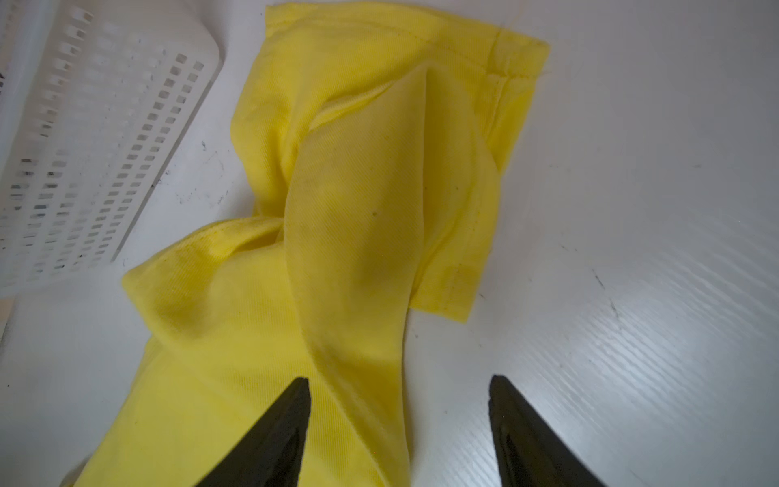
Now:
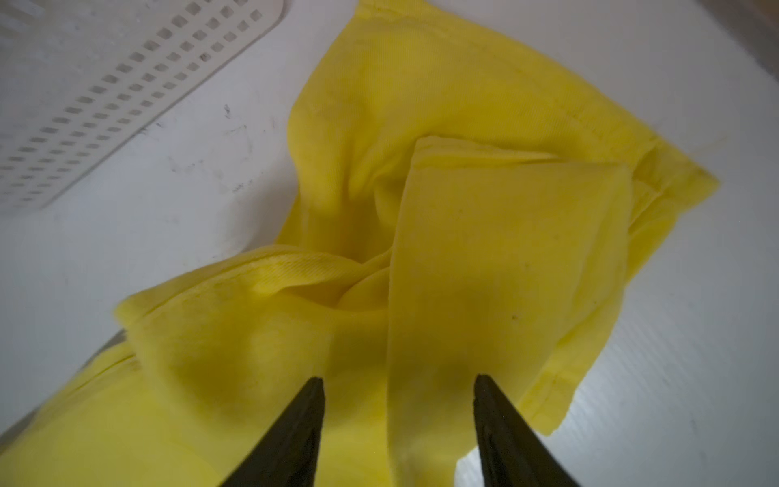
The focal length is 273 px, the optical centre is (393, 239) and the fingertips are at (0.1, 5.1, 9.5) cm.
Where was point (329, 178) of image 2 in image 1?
[261, 165]
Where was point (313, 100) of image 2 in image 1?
[241, 111]
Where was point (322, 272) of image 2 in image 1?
[252, 229]
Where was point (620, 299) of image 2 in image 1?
[496, 185]
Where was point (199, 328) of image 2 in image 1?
[169, 281]
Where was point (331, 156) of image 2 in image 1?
[259, 148]
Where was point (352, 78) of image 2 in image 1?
[266, 84]
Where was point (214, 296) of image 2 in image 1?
[177, 259]
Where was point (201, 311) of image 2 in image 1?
[169, 270]
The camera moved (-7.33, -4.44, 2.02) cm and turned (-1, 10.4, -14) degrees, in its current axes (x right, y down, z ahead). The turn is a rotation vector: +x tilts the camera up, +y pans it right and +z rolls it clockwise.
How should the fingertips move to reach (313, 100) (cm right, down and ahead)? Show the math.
Same point in image 1: (241, 111)
Lens distortion: small
Without the rotation = (241, 111) rotated by (1, -10.4, 14) degrees = (210, 46)
Shift in x = 210 - 313 = -103 px
Pixels from centre = 210 - 393 = -183 px
Depth = (focal length * move right - pixels from centre * move ahead) / shift = (273 * (-7.33) - (-183) * 2.02) / (-103) = (-2001.09 - (-369.66)) / (-103) = -1631.43 / (-103) = 15.8 cm
Right of the camera ~ -4.7 cm
Down from the camera ~ -7.6 cm
From the fingertips = (right, down, depth) - fingertips = (-4.7, -7.6, 15.8) - (0.1, 5.1, 9.5) = (-4.8, -12.7, 6.3) cm
Between the fingers? no
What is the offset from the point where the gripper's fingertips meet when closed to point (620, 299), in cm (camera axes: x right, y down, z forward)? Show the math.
Same point in image 1: (496, 185)
Lens distortion: small
Without the rotation = (496, 185) rotated by (1, -10.4, 14) degrees = (453, 202)
Shift in x = 453 - 620 = -167 px
Pixels from centre = 453 - 393 = 60 px
Depth = (focal length * move right - pixels from centre * move ahead) / shift = (273 * (-7.33) - 60 * 2.02) / (-167) = (-2001.09 - 121.2) / (-167) = -2122.29 / (-167) = 12.7 cm
Right of the camera ~ 10.6 cm
Down from the camera ~ 2.6 cm
From the fingertips = (right, down, depth) - fingertips = (10.6, 2.6, 12.7) - (0.1, 5.1, 9.5) = (10.5, -2.5, 3.2) cm
Between the fingers? no
